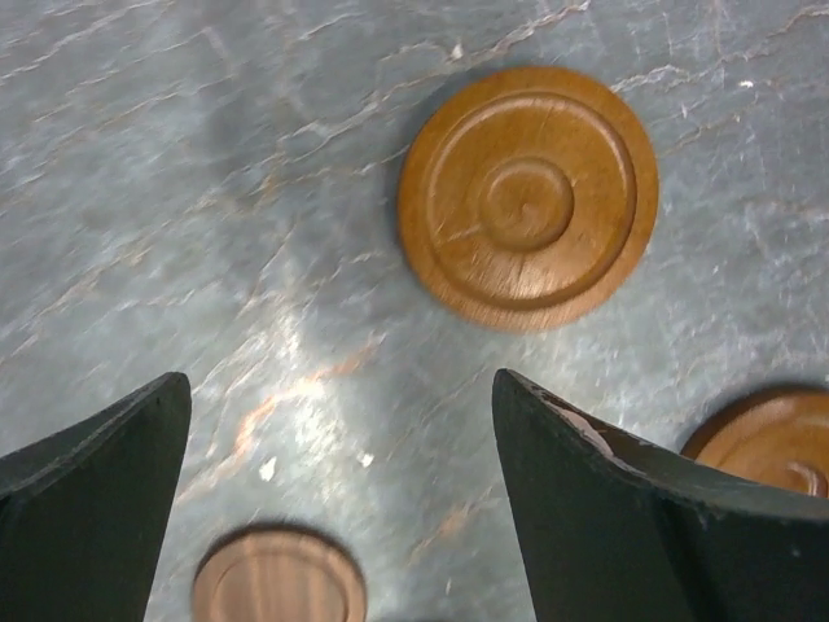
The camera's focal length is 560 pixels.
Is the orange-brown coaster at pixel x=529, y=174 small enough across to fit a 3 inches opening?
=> No
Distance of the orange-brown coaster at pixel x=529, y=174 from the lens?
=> 9.2 inches
